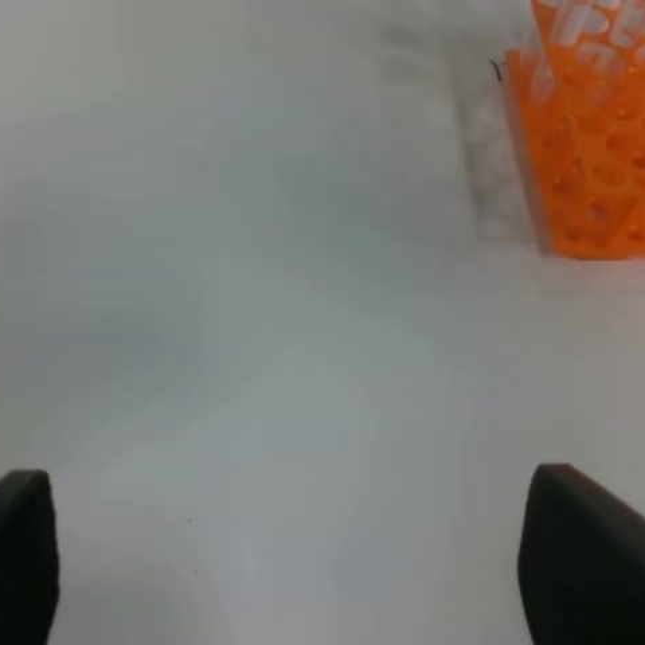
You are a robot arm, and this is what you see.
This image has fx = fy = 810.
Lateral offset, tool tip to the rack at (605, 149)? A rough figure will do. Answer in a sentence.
Measured sideways from the fingers, the position of the rack at (605, 149) is 18 centimeters right.
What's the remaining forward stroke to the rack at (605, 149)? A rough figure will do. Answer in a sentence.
The rack at (605, 149) lies ahead of the gripper tips, along the gripper axis, by 34 centimeters.
